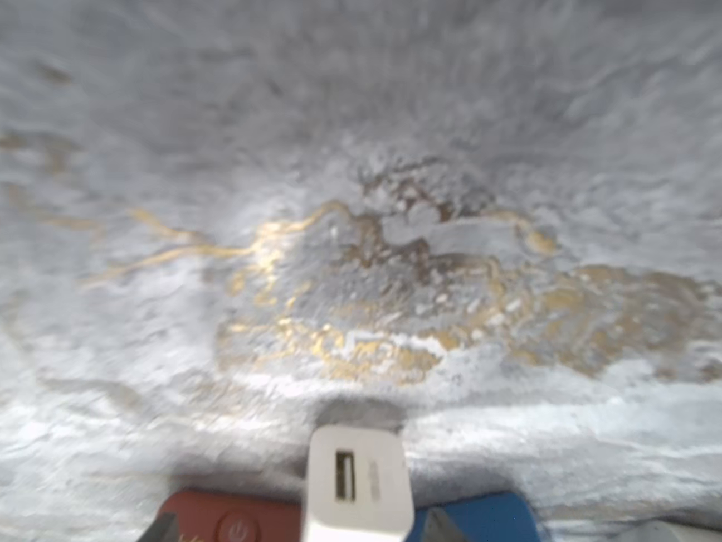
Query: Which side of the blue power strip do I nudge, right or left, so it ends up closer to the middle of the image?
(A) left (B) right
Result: B
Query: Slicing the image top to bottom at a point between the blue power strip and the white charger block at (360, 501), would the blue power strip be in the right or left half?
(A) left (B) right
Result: B
